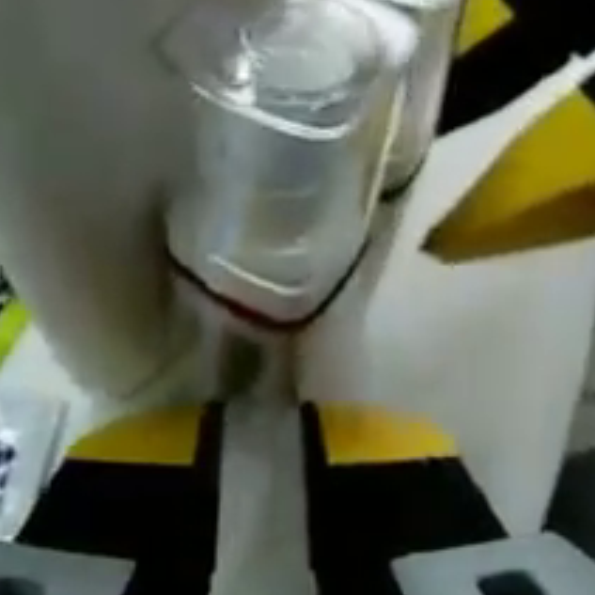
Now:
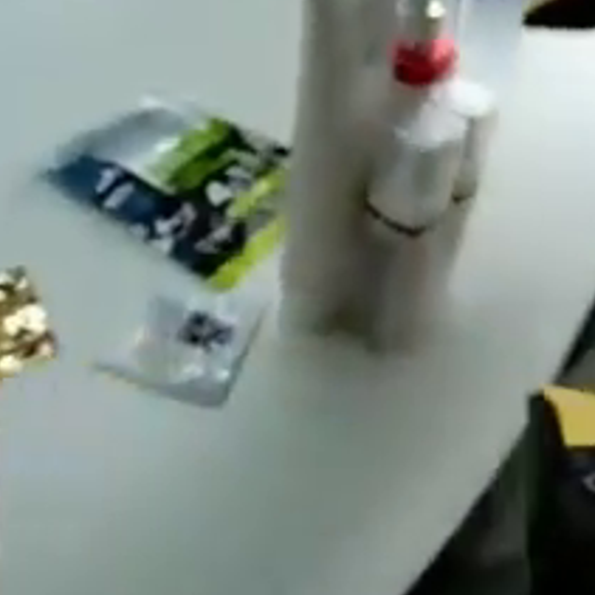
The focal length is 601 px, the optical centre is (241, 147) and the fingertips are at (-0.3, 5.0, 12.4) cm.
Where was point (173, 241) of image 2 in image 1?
out of view
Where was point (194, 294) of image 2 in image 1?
out of view
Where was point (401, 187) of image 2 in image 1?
[233, 232]
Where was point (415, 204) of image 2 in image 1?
[272, 258]
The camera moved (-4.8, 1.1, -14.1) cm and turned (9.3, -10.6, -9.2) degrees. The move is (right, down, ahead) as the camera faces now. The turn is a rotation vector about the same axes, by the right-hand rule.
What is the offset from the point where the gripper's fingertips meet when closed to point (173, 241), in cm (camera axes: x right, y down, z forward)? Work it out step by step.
Match in image 1: out of view, so can't triangulate
Estimated depth ≈ 32.3 cm
Right of the camera = (x − centre x) × depth ÷ focal length = (173 − 241) × 32.3 ÷ 601 = -3.7 cm
Down from the camera = (y − centre y) × depth ÷ focal length = (241 − 147) × 32.3 ÷ 601 = 5.1 cm
From the fingertips = (right, down, depth) − fingertips = (-3.7, 5.1, 32.3) − (-0.3, 5.0, 12.4) = (-3.4, 0.1, 19.9) cm
Would the fingertips close on that exact spot? no
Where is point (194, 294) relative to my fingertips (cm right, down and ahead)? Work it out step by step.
Match in image 1: out of view, so can't triangulate
Estimated depth ≈ 29.6 cm
Right of the camera ≈ -2.4 cm
Down from the camera ≈ 7.4 cm
From the fingertips = (right, down, depth) − fingertips = (-2.4, 7.4, 29.6) − (-0.3, 5.0, 12.4) = (-2.1, 2.4, 17.2) cm
Would the fingertips close on that exact spot? no
